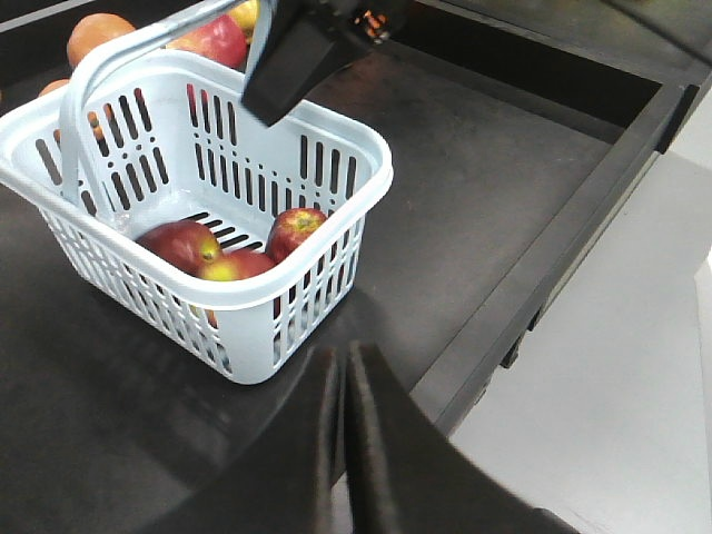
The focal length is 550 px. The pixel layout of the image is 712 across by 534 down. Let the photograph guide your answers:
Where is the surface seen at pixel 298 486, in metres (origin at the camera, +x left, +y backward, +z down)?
(0.005, -0.066, 0.029)

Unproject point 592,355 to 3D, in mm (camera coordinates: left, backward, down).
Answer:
(-621, -1352, 268)

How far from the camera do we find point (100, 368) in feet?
1.452

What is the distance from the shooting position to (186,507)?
2.42 inches

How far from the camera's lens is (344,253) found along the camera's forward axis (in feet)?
1.410

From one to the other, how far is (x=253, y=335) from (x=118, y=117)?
252 millimetres

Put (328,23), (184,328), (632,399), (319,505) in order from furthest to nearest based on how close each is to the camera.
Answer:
(632,399), (184,328), (328,23), (319,505)

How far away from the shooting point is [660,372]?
4.217 ft

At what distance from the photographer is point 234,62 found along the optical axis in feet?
2.355

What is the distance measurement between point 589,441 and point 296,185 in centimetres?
104.3

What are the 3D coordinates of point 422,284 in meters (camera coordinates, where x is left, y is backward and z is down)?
(-0.077, -0.510, 0.036)

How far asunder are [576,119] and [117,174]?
1.819ft

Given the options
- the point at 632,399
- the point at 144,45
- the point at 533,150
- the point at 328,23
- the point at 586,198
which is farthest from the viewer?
the point at 632,399

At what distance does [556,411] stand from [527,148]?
785 millimetres

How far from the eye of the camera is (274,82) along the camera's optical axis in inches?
11.38

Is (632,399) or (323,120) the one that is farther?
(632,399)

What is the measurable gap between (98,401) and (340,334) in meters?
0.196

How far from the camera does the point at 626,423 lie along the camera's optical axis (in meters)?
1.232

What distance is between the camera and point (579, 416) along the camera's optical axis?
1.252 metres

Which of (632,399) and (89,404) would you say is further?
(632,399)

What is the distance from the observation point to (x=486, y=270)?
1.718 feet

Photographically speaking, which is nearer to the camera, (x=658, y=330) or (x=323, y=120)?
(x=323, y=120)

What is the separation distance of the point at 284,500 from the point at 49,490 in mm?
393
